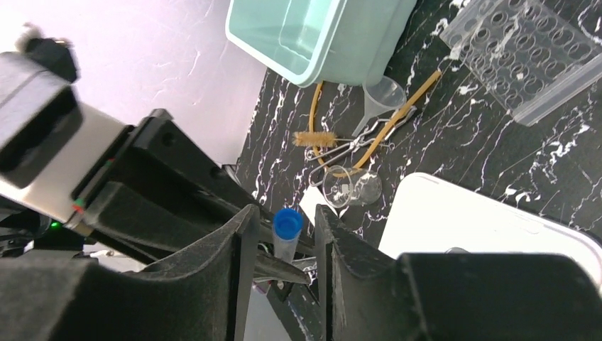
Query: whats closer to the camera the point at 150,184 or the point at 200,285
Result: The point at 200,285
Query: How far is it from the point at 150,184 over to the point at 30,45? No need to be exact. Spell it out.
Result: Eight centimetres
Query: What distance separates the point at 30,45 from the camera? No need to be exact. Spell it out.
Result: Twelve centimetres
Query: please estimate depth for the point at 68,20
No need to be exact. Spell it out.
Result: Fifty-three centimetres
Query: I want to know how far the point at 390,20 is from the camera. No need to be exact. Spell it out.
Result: Thirty-nine centimetres
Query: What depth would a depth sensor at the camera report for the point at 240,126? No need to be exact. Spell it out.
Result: Eighty-one centimetres
